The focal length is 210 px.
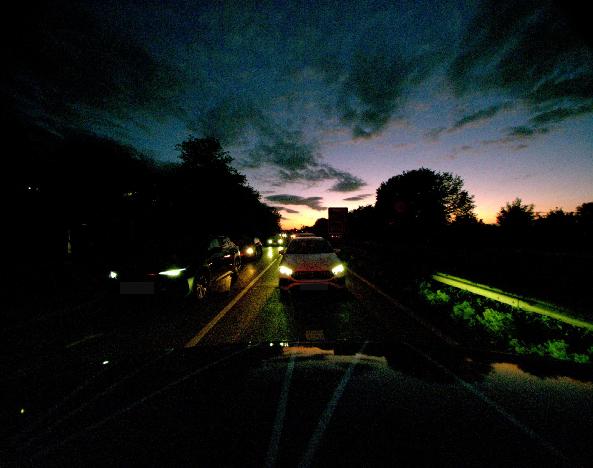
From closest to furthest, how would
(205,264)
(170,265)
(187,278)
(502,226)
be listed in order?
(187,278)
(170,265)
(205,264)
(502,226)

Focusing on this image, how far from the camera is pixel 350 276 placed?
791 centimetres

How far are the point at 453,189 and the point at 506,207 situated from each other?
36.8ft

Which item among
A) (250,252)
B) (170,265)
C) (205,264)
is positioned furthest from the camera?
(250,252)

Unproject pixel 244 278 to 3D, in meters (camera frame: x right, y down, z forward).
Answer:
(-2.11, 1.67, 8.24)

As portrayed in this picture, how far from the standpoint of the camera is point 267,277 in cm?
816

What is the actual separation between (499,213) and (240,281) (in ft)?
123

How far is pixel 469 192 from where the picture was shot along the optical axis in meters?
30.1

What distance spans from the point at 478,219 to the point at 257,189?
65595 millimetres

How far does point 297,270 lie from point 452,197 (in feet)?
113

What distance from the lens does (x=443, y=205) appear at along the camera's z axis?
1106 inches

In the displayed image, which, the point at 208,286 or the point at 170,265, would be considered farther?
the point at 208,286

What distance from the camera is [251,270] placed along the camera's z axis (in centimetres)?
1013

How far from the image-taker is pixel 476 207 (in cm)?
2730

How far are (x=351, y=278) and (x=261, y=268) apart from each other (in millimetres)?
4737

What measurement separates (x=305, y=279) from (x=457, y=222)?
3244cm

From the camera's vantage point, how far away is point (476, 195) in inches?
1092

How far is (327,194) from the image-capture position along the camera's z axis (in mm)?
25900

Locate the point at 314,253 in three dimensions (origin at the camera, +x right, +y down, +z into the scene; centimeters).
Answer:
(58, 62, 735)

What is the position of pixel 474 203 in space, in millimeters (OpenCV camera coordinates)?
(24375, -4512, 28761)

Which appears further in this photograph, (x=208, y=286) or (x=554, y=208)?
(x=554, y=208)

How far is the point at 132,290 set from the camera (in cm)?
407
